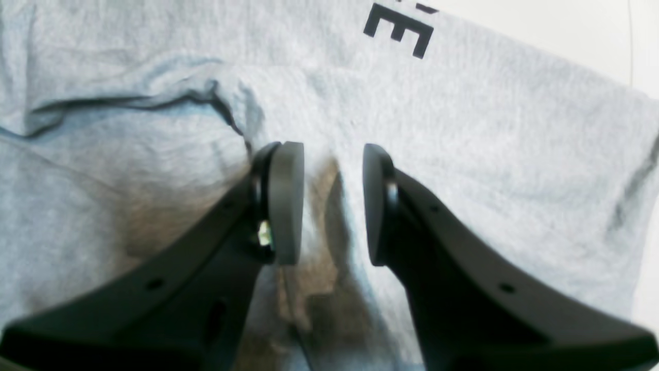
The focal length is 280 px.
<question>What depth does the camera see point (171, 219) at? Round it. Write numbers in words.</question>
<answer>fifteen centimetres</answer>
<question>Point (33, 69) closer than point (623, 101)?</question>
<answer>yes</answer>
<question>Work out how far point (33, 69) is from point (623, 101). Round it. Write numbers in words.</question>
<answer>thirty-two centimetres</answer>
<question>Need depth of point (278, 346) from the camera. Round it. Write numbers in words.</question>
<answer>fifteen centimetres</answer>
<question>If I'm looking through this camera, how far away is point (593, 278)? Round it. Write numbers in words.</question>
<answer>fifteen centimetres</answer>
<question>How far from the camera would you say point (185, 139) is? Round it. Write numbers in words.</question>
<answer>sixteen centimetres</answer>
